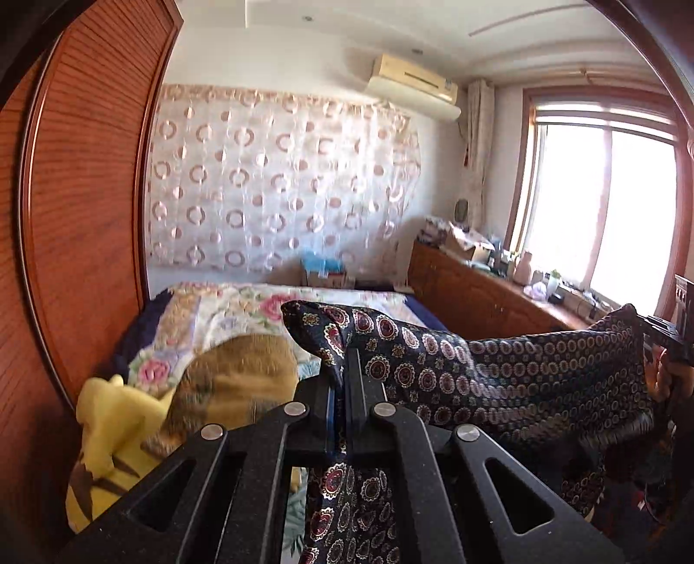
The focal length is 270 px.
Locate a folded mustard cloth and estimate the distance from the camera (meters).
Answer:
[234,381], 0.360 meters

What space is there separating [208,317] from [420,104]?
2194 millimetres

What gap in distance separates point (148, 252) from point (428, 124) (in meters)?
2.609

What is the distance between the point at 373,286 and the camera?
227.2 cm

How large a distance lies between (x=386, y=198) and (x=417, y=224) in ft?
1.339

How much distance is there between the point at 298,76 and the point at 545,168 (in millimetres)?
2036

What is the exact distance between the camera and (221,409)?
1.004ft

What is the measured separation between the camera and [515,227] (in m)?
1.748

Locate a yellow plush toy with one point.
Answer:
(108, 429)

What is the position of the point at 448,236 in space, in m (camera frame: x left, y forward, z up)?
(-0.859, 1.974, 0.436)

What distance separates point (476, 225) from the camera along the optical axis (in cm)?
206.9

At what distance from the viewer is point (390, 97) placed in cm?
173.4

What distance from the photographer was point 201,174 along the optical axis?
5.391 feet

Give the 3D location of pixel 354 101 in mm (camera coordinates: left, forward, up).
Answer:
(-113, 1734, 1500)

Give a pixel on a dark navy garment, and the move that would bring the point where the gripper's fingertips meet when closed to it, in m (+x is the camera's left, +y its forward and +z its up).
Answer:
(511, 373), offset (-0.125, 0.029, -0.025)

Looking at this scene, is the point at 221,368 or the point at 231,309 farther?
the point at 231,309

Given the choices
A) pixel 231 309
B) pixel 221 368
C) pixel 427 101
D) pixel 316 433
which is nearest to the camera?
pixel 316 433

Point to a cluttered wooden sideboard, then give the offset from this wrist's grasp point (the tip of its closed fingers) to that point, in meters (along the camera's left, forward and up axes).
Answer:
(481, 299), offset (-0.954, 1.507, -0.021)

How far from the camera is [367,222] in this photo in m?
2.170

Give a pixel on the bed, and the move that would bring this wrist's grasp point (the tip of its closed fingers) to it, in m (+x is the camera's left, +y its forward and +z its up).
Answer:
[243,313], offset (0.448, 1.049, -0.065)

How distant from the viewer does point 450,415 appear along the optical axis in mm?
137
